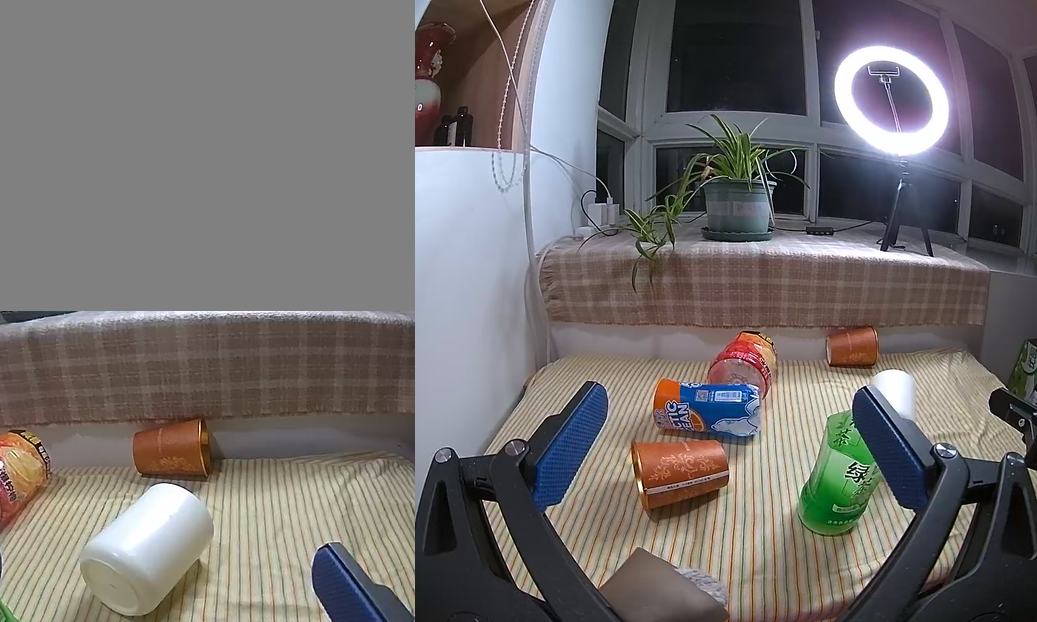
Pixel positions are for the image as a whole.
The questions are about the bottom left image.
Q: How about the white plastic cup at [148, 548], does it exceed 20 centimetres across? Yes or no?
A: no
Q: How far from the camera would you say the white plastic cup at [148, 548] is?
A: 258 millimetres or so.
